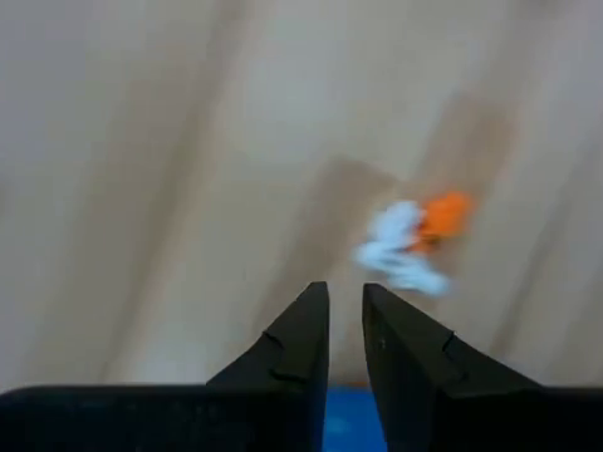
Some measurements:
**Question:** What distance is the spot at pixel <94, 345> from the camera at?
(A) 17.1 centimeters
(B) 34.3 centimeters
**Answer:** (A)

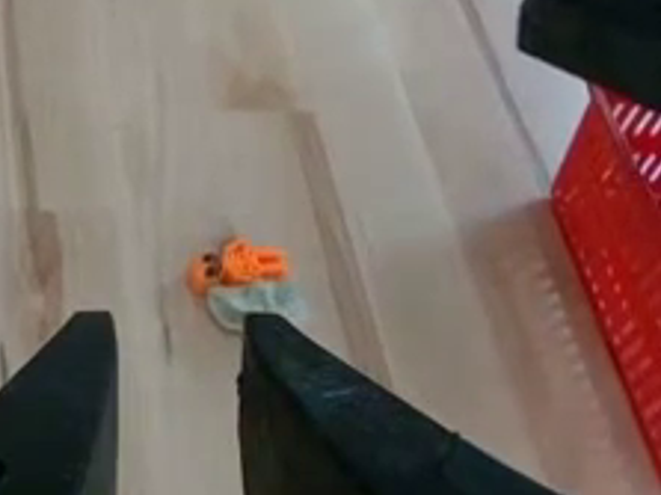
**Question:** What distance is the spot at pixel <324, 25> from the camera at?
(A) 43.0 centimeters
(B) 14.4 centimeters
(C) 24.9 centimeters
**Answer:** (A)

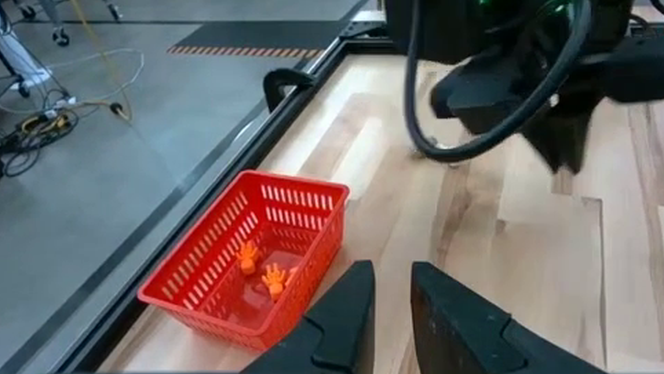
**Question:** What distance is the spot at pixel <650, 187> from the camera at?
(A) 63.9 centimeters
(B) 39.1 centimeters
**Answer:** (B)

